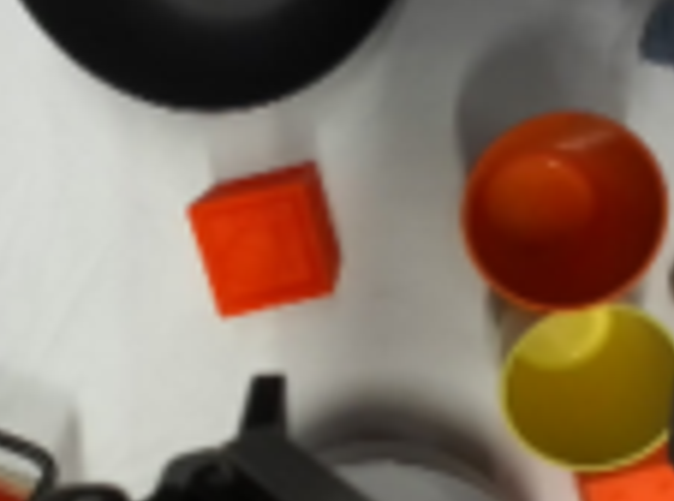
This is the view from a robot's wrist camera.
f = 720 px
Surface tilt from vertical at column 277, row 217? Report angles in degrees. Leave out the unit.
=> 87
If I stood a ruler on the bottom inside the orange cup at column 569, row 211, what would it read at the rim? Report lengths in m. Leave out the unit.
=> 0.079
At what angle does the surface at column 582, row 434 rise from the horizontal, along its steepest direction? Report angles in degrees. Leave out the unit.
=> 76
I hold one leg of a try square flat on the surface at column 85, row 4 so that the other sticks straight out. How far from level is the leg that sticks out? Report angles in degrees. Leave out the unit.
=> 24
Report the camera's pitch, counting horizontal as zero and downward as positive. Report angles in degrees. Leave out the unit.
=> 75
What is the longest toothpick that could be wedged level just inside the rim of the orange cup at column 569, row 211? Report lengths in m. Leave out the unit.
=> 0.073
